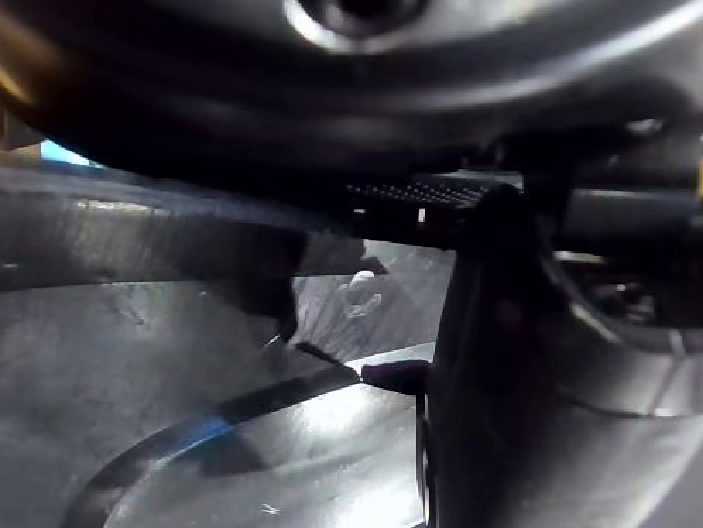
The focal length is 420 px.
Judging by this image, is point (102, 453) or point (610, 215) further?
point (102, 453)

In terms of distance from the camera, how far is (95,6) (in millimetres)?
44

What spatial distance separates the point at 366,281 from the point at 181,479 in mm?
67

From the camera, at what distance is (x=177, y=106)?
0.166 ft

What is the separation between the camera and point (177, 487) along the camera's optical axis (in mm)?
101

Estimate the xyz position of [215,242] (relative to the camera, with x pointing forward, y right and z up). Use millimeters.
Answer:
(74, -24, 4)

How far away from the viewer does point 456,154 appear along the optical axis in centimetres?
5.7

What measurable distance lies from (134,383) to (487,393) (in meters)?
0.067

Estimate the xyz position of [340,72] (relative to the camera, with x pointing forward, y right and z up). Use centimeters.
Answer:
(4.7, -0.1, 2.0)

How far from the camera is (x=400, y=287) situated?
0.324 ft

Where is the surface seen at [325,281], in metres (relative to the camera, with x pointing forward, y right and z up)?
(0.090, -0.006, -0.004)

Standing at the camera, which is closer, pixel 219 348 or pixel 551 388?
pixel 551 388

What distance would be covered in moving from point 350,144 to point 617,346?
0.125 ft

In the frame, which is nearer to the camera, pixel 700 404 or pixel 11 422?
pixel 700 404

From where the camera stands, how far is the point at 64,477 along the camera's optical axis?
87mm

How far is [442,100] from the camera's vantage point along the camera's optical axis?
4.7cm

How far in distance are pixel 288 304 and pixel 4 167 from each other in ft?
0.164

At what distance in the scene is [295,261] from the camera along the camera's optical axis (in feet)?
0.273

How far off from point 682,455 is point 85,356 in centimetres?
9.3

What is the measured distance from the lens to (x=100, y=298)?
0.072 m
